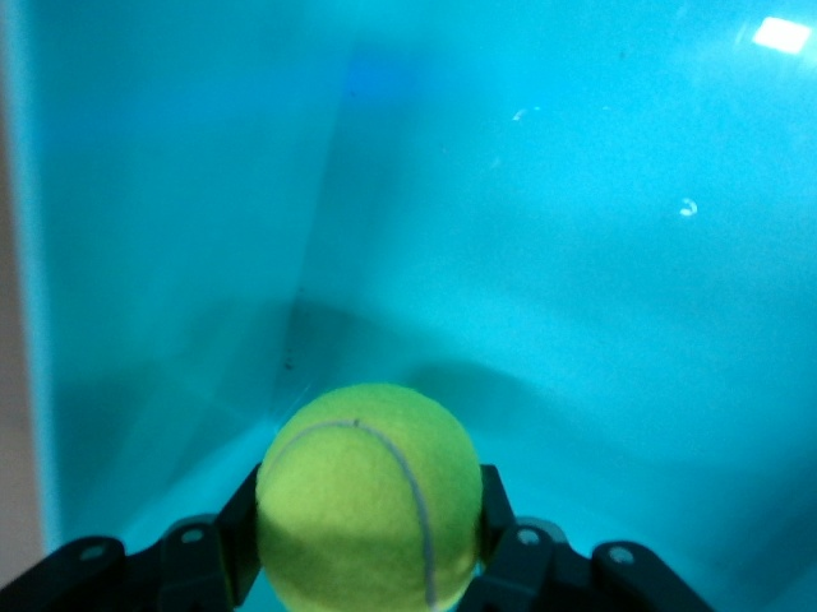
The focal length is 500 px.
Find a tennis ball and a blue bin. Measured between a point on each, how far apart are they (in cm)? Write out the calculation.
Tennis ball: pixel (370, 481), depth ≈ 11.0 cm
Blue bin: pixel (534, 213), depth ≈ 15.7 cm
Gap in the image plane ≈ 8.4 cm
Depth gap = 15.7 - 11.0 = 4.7 cm
Total distance = √(gap in the image plane² + depth gap²) = √(8.4² + 4.7²) = 9.6 cm
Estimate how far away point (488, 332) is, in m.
0.177
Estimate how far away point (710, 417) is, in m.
0.170
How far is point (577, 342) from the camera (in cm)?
17.1
